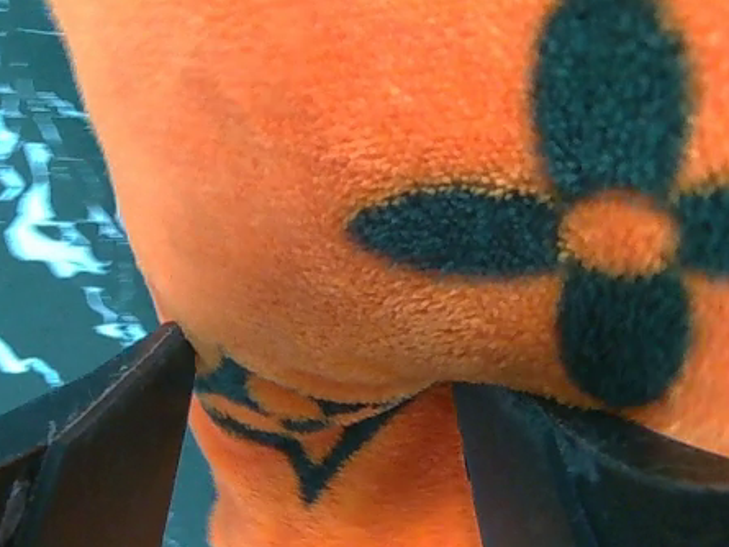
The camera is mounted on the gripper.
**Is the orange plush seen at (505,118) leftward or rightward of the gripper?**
right

